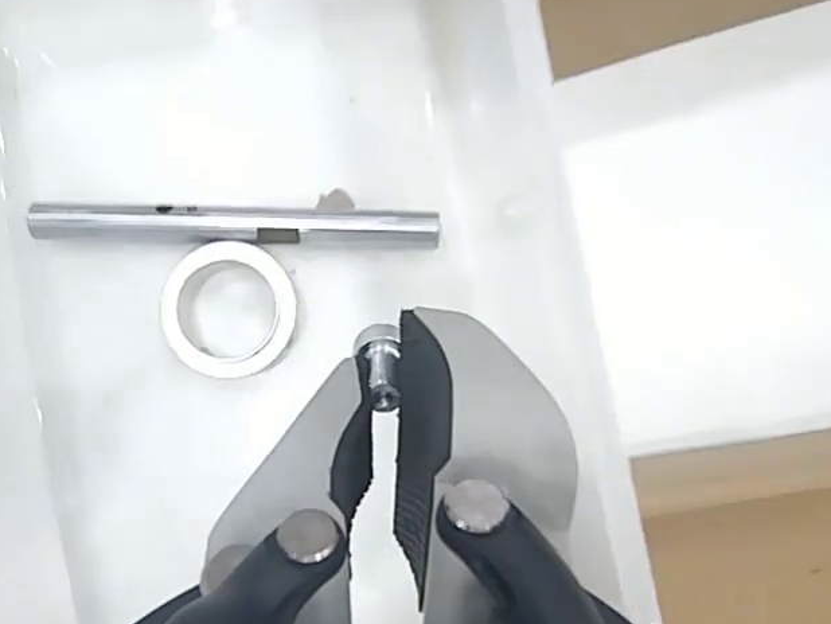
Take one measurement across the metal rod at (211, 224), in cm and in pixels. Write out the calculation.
Physical size ≈ 15.5 cm
Opposite edges: (27, 220), (440, 230)
Apparent size = √((440 - 27)² + (230 - 220)²) = 413 px
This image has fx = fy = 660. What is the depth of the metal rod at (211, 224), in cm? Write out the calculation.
Distance from the camera = focal length · physical size / apparent size = 660 · 15.5 / 413 = 24.8 cm
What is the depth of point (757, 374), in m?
0.26
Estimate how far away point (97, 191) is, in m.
0.25
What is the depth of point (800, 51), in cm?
26.4
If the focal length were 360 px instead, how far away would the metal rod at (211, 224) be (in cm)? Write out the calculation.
Distance from the camera = focal length · physical size / apparent size = 360 · 15.5 / 413 = 13.5 cm
